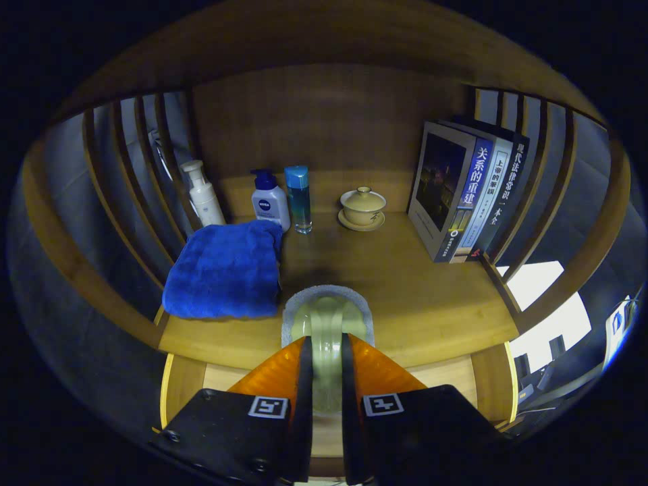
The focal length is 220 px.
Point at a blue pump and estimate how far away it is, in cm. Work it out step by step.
Position in the image: (270, 201)
Edge pixels: (252, 204), (287, 198)
Apparent size = √((287 − 252)² + (204 − 198)²) = 36 px
Actual size ≈ 6.3 cm
Distance from the camera = focal length × actual size / apparent size = 220 × 6.3 / 36 = 38.5 cm
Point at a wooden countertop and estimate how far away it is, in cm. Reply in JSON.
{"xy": [415, 297], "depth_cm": 27.8}
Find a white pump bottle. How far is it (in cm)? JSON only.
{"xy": [204, 196], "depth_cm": 35.1}
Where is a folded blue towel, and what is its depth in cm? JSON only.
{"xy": [225, 271], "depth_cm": 25.5}
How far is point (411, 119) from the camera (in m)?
0.310
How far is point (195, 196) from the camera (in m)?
0.336
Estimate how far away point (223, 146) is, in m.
0.353
